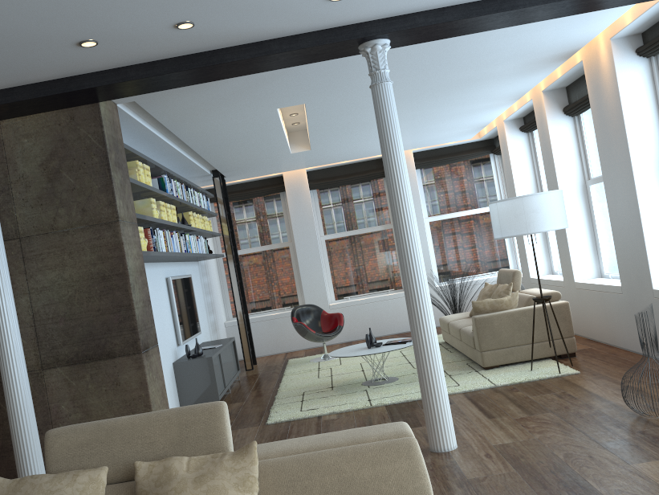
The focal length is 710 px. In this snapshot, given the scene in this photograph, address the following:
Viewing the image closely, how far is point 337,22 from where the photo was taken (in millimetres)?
4775

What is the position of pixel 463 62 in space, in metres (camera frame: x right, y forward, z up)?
(1.21, 6.53, 1.67)

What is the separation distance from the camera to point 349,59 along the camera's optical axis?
5727mm

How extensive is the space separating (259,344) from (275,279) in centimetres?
117

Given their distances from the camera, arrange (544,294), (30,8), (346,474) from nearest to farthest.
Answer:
(346,474), (30,8), (544,294)

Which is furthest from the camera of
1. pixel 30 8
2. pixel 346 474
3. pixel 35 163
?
pixel 35 163

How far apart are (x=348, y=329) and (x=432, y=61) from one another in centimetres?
652

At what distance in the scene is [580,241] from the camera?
8711 millimetres

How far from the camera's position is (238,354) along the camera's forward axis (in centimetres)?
1202

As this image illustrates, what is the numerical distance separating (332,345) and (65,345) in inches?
280

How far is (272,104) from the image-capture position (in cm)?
680

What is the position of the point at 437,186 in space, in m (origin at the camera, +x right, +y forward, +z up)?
(1.86, 12.46, 1.05)

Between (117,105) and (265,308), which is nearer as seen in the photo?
(117,105)

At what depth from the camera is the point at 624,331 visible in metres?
7.47

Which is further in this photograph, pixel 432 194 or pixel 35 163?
pixel 432 194

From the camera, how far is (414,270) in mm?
4975

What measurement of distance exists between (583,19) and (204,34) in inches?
124

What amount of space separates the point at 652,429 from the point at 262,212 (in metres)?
8.57

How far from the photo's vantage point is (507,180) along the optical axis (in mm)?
10873

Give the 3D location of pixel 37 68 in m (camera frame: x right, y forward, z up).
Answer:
(-1.90, 4.57, 1.16)

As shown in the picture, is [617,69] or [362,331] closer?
[617,69]

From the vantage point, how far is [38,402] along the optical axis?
5248 millimetres

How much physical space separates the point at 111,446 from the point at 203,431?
1.29ft
